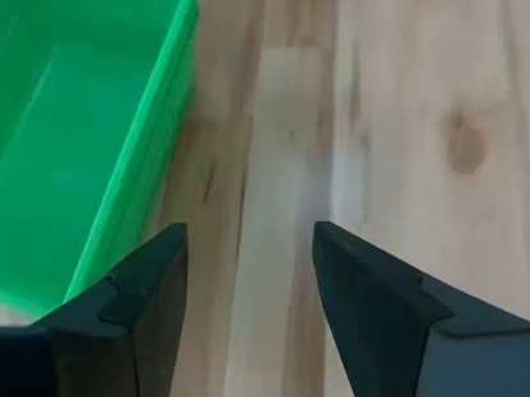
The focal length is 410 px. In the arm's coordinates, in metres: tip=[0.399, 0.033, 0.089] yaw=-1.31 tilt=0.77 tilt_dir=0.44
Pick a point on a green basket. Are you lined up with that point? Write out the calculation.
Green basket: at (1, 201)
Where the gripper would land if lowered vertically: (275, 292)
Error right in the picture ≈ -0.156 m
Error up in the picture ≈ 0.053 m
Picture right, in the arm's axes = (cos(yaw), sin(yaw)) = (cos(-1.31), sin(-1.31)) = (0.258, -0.966)
Picture up, in the arm's axes = (-sin(yaw), cos(yaw)) = (0.966, 0.258)
Move = error right × picture right + error up × picture up = -0.156 × (0.258, -0.966) + 0.053 × (0.966, 0.258) = (0.011, 0.164) m
New position = tip + move = (0.399, 0.033) + (0.011, 0.164) = (0.410, 0.197) m
Distance to move = √(0.011² + 0.164²) = 0.164 m
Lined up (within 0.02 m)? 0.164 ≥ 0.02, so no
